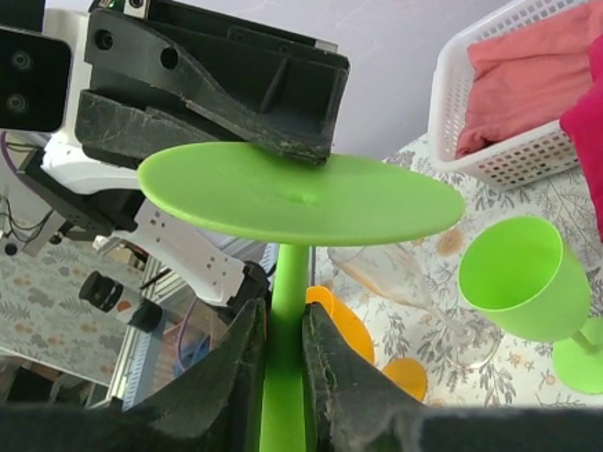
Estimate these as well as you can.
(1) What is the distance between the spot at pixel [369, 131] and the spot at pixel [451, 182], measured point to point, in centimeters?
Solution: 22.7 cm.
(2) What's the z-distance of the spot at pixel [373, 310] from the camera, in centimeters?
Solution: 72.4 cm.
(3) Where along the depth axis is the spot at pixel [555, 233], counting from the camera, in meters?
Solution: 0.399 m.
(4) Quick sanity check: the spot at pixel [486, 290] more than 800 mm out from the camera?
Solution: No.
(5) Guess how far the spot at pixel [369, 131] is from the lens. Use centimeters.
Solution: 94.3 cm.
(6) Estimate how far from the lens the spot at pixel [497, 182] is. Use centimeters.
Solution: 65.3 cm.
